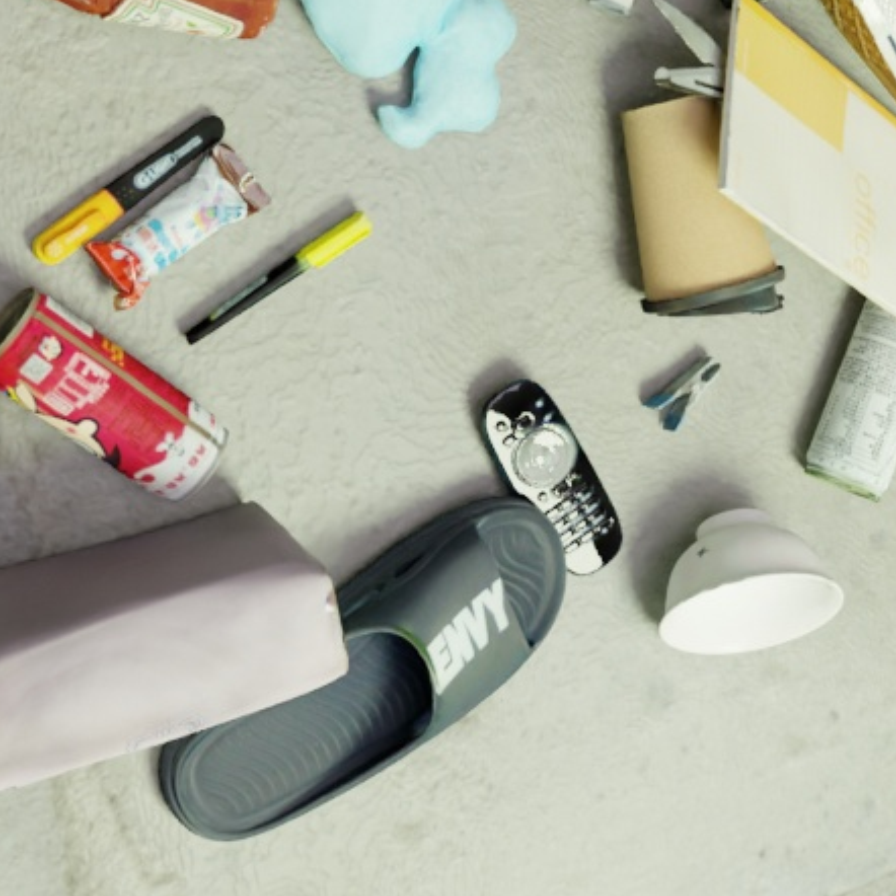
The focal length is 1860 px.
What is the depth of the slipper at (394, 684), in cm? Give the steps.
Edge pixels: (176, 818), (554, 527)
Real size parallel to the image plane ≈ 27.4 cm
Apparent size = √((554 - 176)² + (818 - 527)²) = 477 px
Depth = focal length × real size / apparent size = 1860 × 27.4 / 477 = 106.8 cm
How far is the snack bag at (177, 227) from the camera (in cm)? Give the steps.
Edge pixels: (106, 278), (249, 170)
Real size parallel to the image plane ≈ 9.8 cm
Apparent size = √((249 - 106)² + (278 - 170)²) = 179 px
Depth = focal length × real size / apparent size = 1860 × 9.8 / 179 = 101.8 cm
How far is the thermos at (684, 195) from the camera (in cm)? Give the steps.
Edge pixels: (685, 95), (717, 314)
Real size parallel to the image plane ≈ 13.7 cm
Apparent size = √((717 - 685)² + (314 - 95)²) = 221 px
Depth = focal length × real size / apparent size = 1860 × 13.7 / 221 = 115.3 cm
